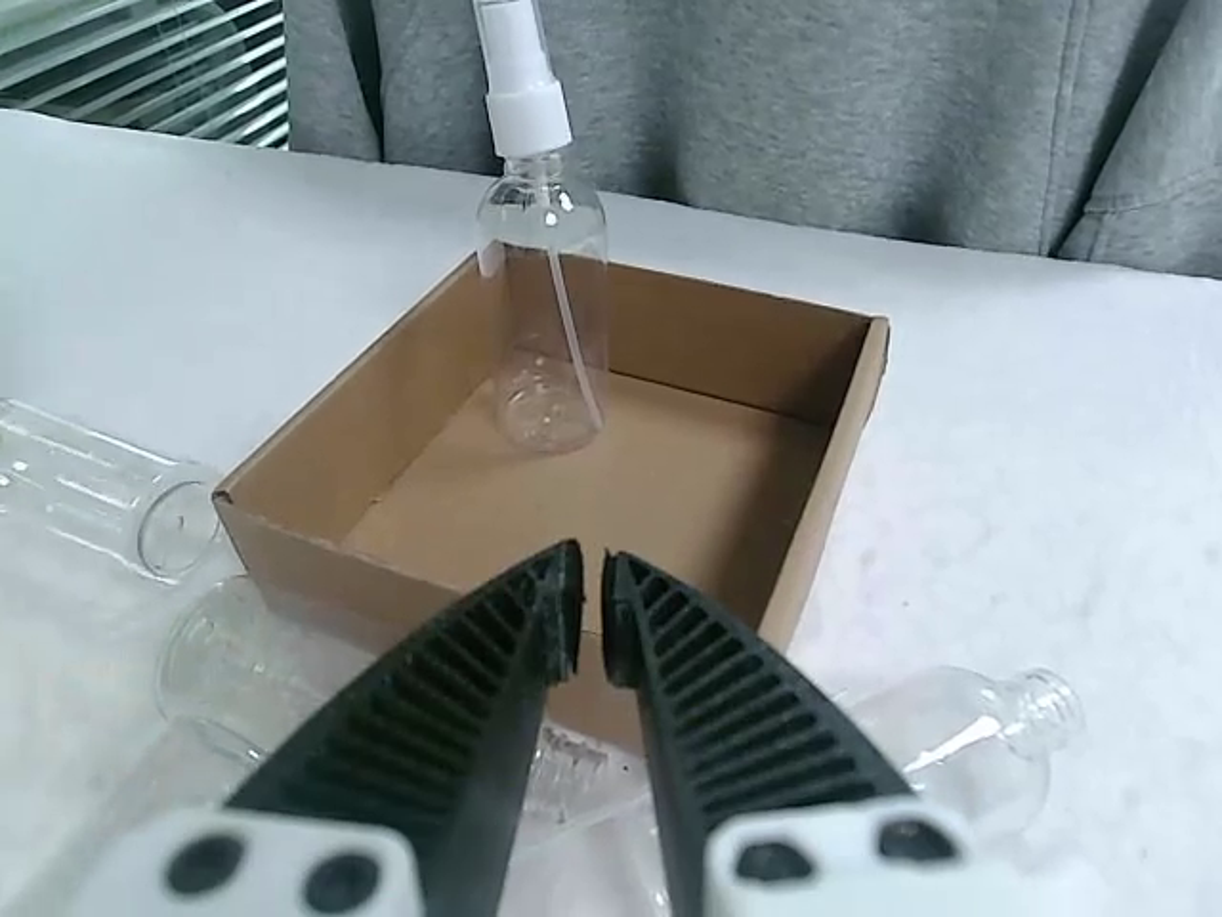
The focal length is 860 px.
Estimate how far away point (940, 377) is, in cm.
34.1
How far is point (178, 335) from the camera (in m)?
0.372
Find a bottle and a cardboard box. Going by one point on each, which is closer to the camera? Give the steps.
Bottle: at (543, 306), depth ≈ 27.8 cm
Cardboard box: at (728, 344), depth ≈ 30.6 cm
Depths: 27.8 < 30.6
Closer: bottle
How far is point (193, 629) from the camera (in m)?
0.255
